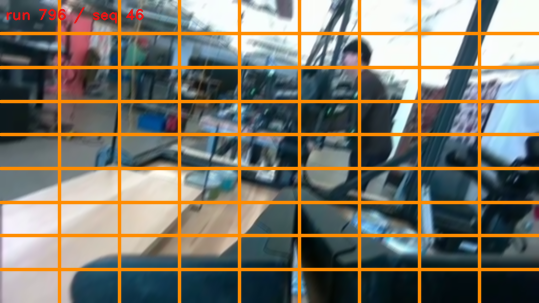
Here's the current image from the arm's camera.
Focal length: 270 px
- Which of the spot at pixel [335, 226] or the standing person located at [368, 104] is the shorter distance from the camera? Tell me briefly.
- I'd say the spot at pixel [335, 226].
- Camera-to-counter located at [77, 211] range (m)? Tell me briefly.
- Estimated at 0.37 m.
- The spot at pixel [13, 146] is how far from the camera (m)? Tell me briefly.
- Depth: 2.64 m.
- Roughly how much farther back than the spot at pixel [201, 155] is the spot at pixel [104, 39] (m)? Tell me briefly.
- Around 3.43 m deeper.
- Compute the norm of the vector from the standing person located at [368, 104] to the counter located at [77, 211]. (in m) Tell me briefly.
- Around 1.68 m, point to point.
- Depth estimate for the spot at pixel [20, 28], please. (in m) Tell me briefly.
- About 3.20 m.
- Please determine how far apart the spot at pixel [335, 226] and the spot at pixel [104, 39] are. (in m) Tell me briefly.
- Roughly 5.30 m.
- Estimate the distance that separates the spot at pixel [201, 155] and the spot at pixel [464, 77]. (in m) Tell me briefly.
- Straight line: 0.74 m.
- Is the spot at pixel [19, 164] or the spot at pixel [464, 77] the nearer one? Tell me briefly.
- Pretty sure it's the spot at pixel [464, 77].
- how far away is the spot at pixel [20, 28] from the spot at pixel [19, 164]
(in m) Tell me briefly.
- Looks like 1.96 m.
